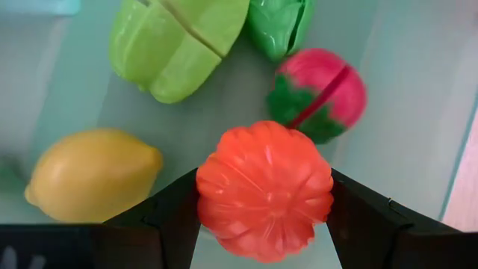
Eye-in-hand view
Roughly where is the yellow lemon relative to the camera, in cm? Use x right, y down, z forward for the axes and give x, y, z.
[-5.4, 1.3, 9.1]

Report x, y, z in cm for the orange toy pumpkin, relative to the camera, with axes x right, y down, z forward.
[0.8, 1.4, 8.0]

